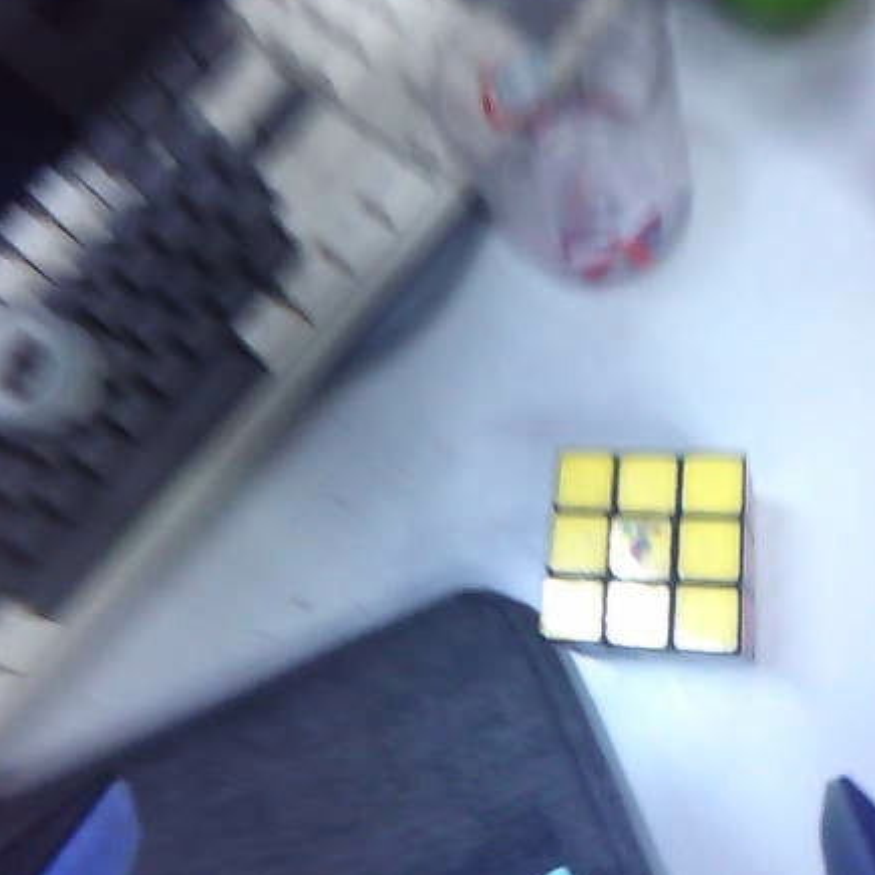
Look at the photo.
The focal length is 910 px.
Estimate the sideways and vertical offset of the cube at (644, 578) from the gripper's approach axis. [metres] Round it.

0.03 metres right, 0.09 metres down

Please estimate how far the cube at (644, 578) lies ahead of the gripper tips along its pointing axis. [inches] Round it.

6 inches

